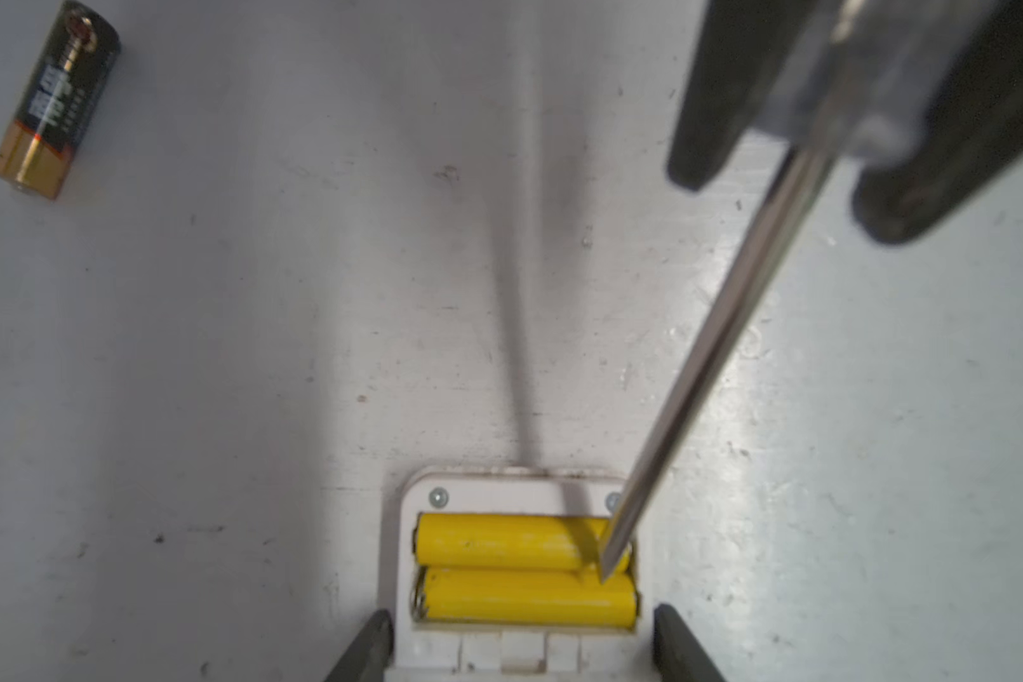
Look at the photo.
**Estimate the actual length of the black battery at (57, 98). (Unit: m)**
Approx. 0.043 metres

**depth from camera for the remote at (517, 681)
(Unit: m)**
Approx. 0.082 metres

